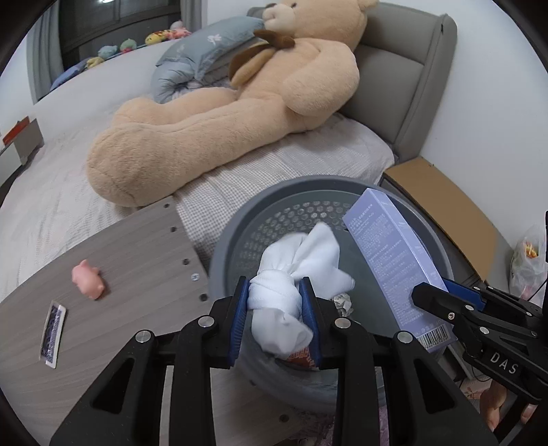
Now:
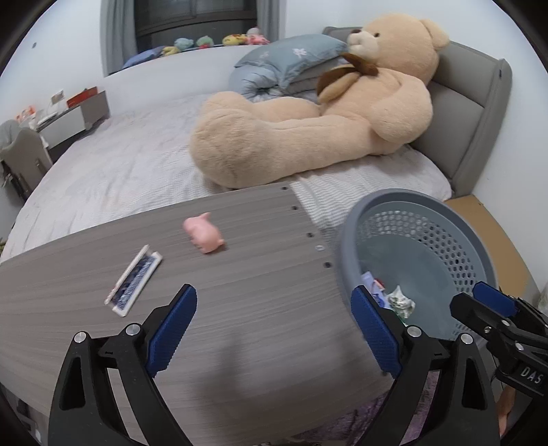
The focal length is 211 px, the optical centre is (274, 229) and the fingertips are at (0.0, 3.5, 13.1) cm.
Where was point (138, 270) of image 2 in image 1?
[52, 324]
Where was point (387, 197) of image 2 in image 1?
[286, 191]
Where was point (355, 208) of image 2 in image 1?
[233, 219]
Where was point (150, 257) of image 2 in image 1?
[57, 310]
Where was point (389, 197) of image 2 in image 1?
[288, 190]
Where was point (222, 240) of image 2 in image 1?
[102, 285]
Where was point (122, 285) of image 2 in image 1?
[45, 341]
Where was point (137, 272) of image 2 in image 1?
[52, 326]
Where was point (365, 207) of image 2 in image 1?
[251, 213]
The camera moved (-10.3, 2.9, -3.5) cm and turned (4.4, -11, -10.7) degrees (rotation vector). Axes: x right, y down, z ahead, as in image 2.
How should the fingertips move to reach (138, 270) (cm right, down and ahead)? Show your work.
Same point in image 1: (52, 324)
Lens distortion: too large to triangulate
Depth ≈ 19.7 cm
Right of the camera ≈ -15.3 cm
Down from the camera ≈ 4.5 cm
Offset = (right, down, depth) − fingertips = (-15.3, 4.5, 19.7) − (0.0, 3.5, 13.1) = (-15.3, 1.0, 6.6) cm
Between the fingers? no
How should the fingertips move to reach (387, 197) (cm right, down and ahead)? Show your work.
Same point in image 1: (286, 191)
Lens distortion: too large to triangulate
Depth ≈ 28.1 cm
Right of the camera ≈ 17.0 cm
Down from the camera ≈ -4.8 cm
Offset = (right, down, depth) − fingertips = (17.0, -4.8, 28.1) − (0.0, 3.5, 13.1) = (17.0, -8.3, 15.0) cm
Between the fingers? no
